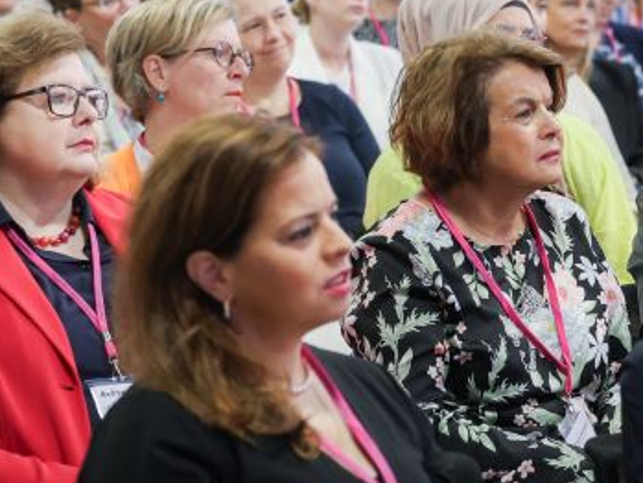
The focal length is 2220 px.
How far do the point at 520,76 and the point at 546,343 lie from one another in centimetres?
43

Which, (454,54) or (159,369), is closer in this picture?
(159,369)

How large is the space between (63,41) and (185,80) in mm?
908

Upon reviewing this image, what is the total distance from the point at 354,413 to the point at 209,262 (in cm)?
28

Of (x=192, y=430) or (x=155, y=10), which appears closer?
(x=192, y=430)

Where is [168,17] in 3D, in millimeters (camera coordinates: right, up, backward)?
(-295, 434, -4341)

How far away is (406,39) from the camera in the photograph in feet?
15.5

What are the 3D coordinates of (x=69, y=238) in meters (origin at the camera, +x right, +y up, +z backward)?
(-0.39, 0.00, -3.45)

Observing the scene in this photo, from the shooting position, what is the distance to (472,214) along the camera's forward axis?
348 centimetres

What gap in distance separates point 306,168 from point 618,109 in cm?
395

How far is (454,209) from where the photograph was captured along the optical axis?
11.4ft

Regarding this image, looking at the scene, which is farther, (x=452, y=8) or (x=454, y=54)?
(x=452, y=8)

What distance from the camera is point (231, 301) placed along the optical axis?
8.18ft

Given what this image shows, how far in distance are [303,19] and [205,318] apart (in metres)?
4.15

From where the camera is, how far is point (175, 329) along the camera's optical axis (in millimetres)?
2447

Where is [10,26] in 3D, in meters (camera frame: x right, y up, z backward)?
(-0.47, 0.33, -3.43)

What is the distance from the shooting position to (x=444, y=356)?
3359 millimetres

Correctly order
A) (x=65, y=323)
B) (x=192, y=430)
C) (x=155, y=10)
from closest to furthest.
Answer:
(x=192, y=430), (x=65, y=323), (x=155, y=10)

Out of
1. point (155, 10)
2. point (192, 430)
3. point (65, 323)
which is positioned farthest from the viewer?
point (155, 10)

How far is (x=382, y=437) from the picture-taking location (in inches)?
102

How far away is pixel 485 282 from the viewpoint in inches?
133

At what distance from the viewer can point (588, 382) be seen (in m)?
3.49

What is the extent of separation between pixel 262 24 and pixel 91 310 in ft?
6.91
